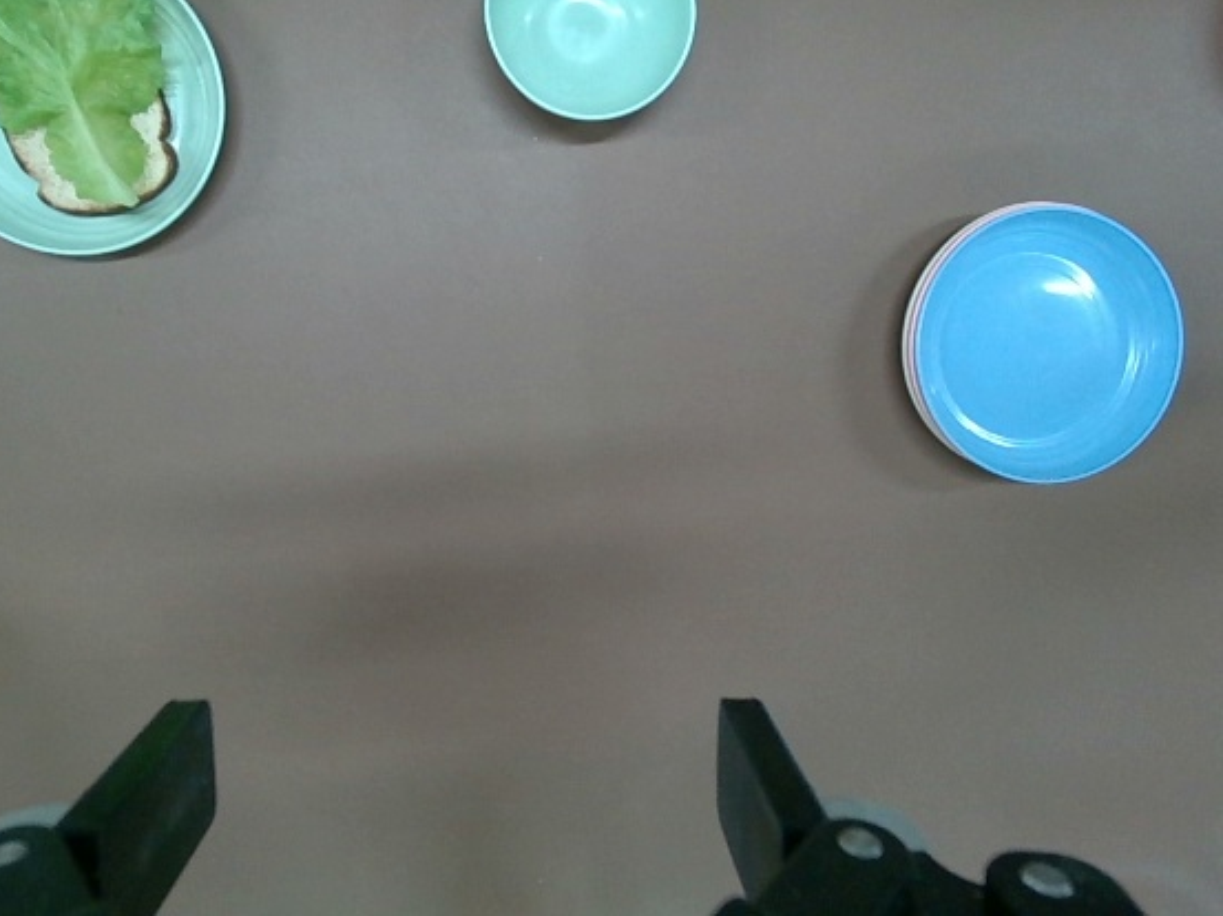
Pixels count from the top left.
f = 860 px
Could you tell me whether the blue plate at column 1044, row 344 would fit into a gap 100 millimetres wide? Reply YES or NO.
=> NO
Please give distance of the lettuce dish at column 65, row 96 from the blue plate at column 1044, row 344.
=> About 704 millimetres
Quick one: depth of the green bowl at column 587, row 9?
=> About 576 millimetres
